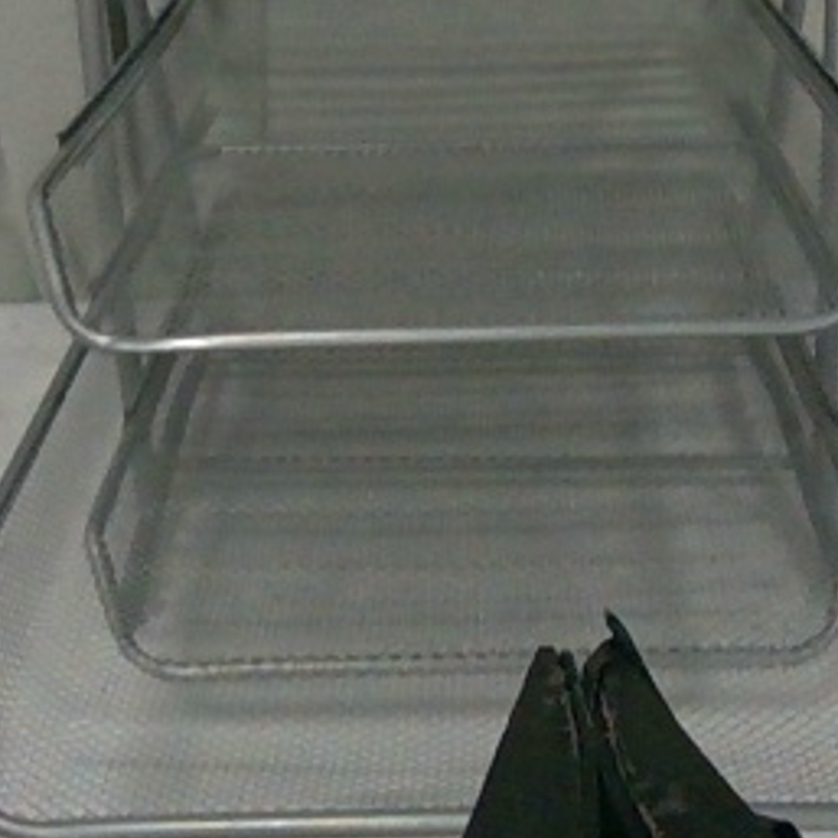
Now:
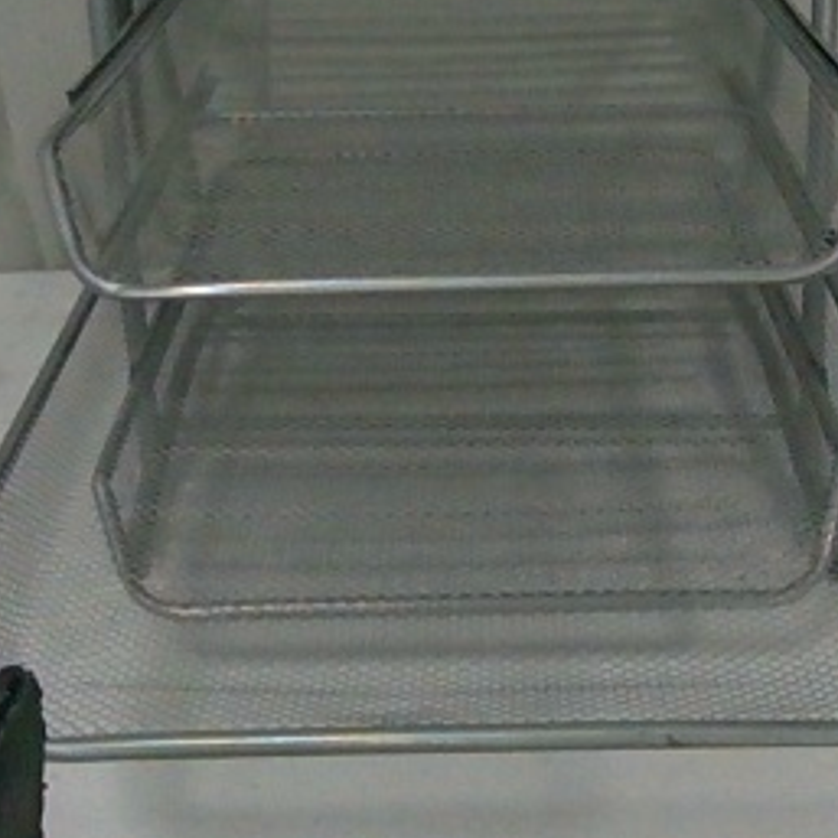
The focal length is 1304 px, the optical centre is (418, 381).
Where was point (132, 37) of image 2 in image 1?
[125, 73]
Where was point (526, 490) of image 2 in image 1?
[532, 534]
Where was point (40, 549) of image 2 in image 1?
[28, 614]
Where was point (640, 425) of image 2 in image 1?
[649, 465]
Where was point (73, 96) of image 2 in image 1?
[64, 138]
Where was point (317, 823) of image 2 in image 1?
out of view
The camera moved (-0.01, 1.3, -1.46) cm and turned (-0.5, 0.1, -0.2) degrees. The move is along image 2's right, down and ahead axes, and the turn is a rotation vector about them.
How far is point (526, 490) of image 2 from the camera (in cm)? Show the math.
In image 1: (532, 534)
Lens distortion: small
Corrected for the turn = (532, 534) rotated by (0.5, -0.1, 0.2) degrees = (529, 523)
Disparity in y = 523 - 490 = 33 px
Pixels from centre = 523 - 381 = 142 px
Depth = (focal length * move down - pixels from centre * move ahead) / disparity = (1304 * 1.3 - 142 * (-1.46)) / 33 = (1695.2 - (-207.32)) / 33 = 1902.52 / 33 = 57.7 cm
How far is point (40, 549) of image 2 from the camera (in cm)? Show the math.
In image 1: (28, 614)
Lens distortion: small
Corrected for the turn = (28, 614) rotated by (0.5, -0.1, 0.2) degrees = (25, 601)
Disparity in y = 601 - 549 = 52 px
Pixels from centre = 601 - 381 = 220 px
Depth = (focal length * move down - pixels from centre * move ahead) / disparity = (1304 * 1.3 - 220 * (-1.46)) / 52 = (1695.2 - (-321.2)) / 52 = 2016.4 / 52 = 38.8 cm
